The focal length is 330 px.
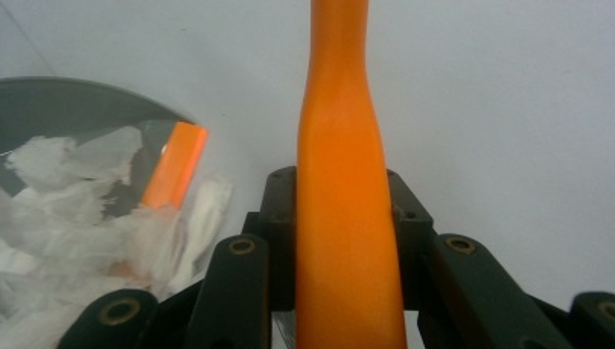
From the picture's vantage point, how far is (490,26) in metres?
0.202

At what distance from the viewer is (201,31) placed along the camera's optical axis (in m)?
0.216

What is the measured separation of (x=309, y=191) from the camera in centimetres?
8.3

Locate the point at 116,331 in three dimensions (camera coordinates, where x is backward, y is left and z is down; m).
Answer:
(-0.052, 0.031, 0.025)

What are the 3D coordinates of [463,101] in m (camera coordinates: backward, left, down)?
(-0.178, -0.083, -0.039)

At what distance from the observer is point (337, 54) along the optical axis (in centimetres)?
9.5

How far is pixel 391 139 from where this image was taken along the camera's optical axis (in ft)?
0.556

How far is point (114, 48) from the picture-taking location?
21.5 cm

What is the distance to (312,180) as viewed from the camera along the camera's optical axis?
0.275ft

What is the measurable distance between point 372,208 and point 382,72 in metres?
0.132

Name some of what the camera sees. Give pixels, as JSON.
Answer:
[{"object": "scraps", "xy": [63, 198]}]

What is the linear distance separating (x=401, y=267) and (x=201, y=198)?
4.38 inches

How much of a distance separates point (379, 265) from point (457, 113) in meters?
0.130

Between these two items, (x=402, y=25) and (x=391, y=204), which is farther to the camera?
(x=402, y=25)

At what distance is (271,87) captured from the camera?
191 millimetres

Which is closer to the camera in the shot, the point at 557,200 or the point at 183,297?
the point at 183,297

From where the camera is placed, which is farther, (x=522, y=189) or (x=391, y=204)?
(x=522, y=189)

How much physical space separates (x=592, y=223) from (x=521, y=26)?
0.406 ft
